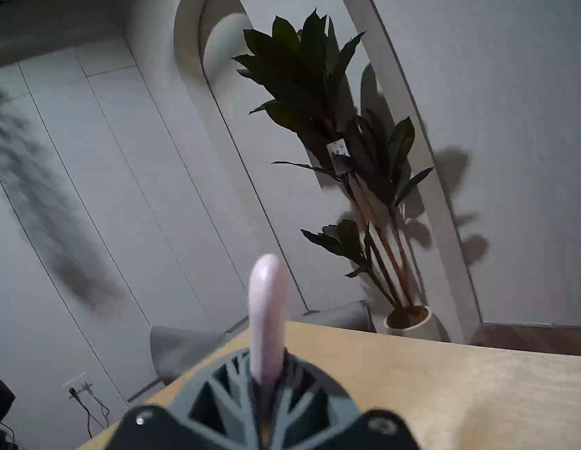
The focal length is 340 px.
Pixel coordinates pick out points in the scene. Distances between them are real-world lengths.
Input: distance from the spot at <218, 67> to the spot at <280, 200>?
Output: Roughly 95.0 centimetres.
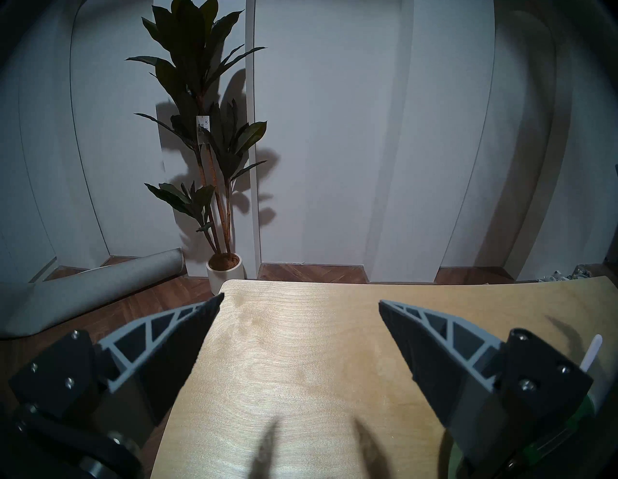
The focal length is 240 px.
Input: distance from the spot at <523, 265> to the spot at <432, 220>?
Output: Roughly 99.2 centimetres.
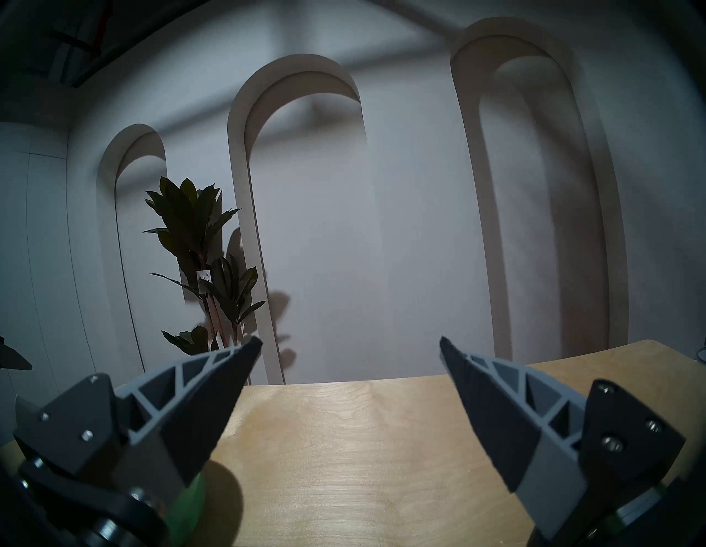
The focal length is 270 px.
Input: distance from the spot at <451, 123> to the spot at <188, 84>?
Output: Roughly 165.6 centimetres.
